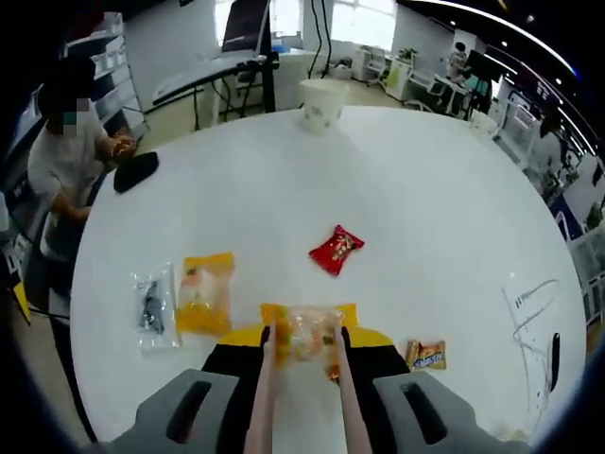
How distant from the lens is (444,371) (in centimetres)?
11.4

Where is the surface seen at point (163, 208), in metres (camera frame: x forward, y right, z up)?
(0.206, -0.179, 0.032)

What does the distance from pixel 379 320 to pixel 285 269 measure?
91 millimetres

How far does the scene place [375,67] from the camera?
2695 millimetres

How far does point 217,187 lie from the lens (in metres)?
0.224

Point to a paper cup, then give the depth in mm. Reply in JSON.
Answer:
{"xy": [319, 103], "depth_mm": 246}

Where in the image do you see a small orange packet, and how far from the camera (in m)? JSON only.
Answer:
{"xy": [426, 355], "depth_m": 0.120}

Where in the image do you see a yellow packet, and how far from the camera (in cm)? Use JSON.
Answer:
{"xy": [206, 292], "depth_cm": 13.5}

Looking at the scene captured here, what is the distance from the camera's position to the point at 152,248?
0.573 feet

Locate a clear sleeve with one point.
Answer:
(152, 305)

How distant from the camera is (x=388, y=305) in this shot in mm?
153

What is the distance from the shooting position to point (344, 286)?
162mm

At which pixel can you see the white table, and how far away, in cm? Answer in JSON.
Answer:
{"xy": [425, 208], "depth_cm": 21.5}

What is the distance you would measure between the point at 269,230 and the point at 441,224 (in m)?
0.200

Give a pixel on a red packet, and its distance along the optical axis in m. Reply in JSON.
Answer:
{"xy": [337, 250], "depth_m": 0.169}

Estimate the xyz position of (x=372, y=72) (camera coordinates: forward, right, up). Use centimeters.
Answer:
(291.8, 137.2, 328.3)

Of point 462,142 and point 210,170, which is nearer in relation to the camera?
point 210,170

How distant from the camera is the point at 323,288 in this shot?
6.35 inches

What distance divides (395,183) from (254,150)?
20.0cm

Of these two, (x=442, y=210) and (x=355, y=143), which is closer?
(x=442, y=210)

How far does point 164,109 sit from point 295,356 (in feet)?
14.316

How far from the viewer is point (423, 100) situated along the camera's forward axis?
2.498 metres

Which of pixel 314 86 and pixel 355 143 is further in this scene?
pixel 355 143
